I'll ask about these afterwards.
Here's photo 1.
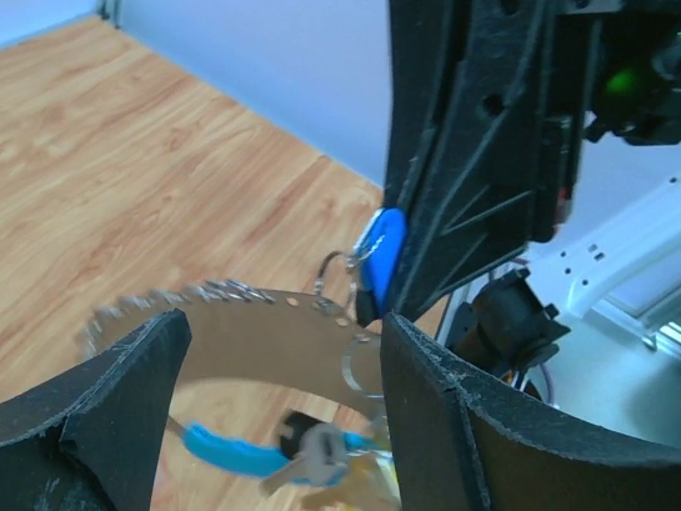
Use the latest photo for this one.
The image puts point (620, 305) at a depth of 86.7 cm.
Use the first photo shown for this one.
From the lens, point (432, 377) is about 10.2 cm away.
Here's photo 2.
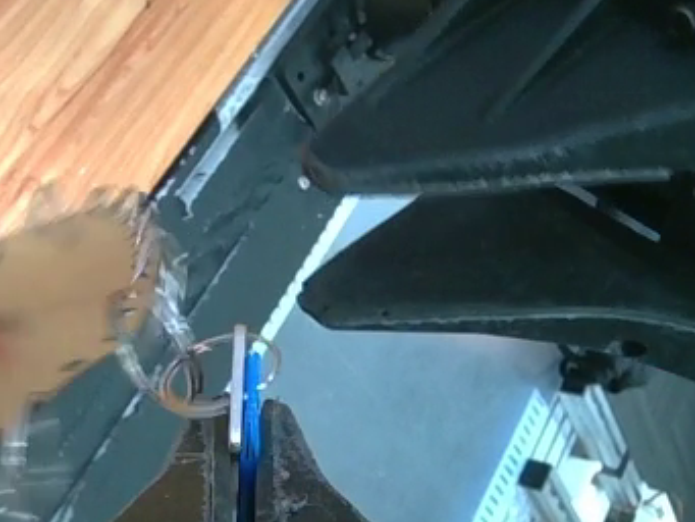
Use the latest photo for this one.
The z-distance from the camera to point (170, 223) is 48.2 cm.
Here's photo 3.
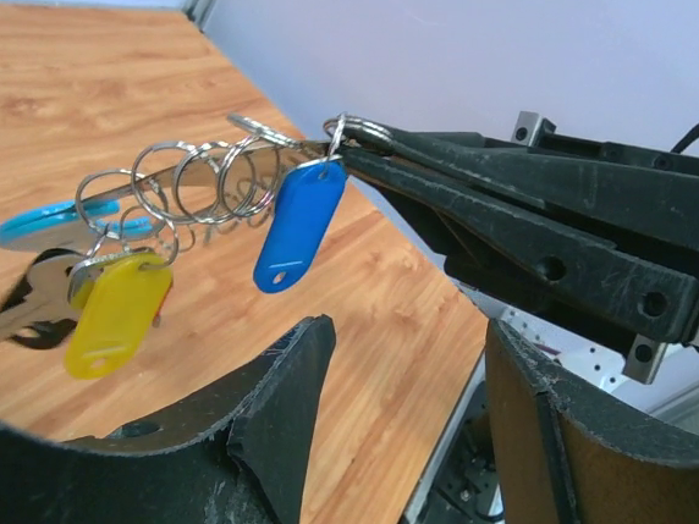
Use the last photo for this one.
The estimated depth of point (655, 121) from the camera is 66.8 cm.
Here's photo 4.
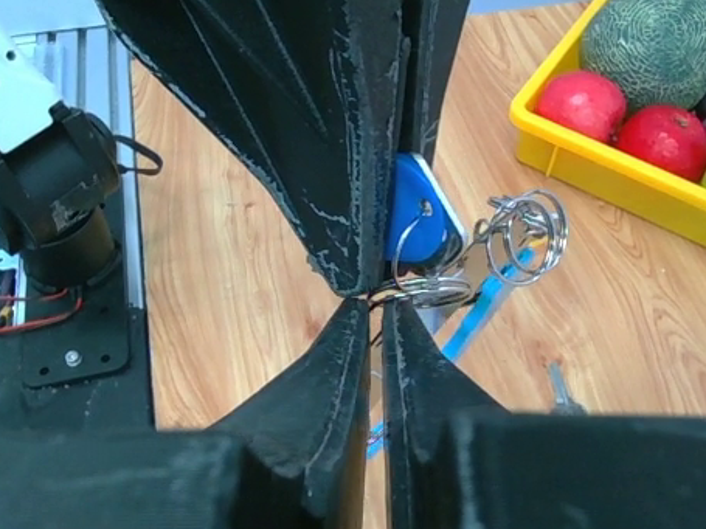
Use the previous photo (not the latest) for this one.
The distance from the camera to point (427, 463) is 55.9 cm.
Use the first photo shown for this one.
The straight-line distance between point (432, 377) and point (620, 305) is 86.8 cm.
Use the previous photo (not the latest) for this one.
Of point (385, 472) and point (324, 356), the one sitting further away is point (385, 472).
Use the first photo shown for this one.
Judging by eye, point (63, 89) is 70.3 cm from the camera.
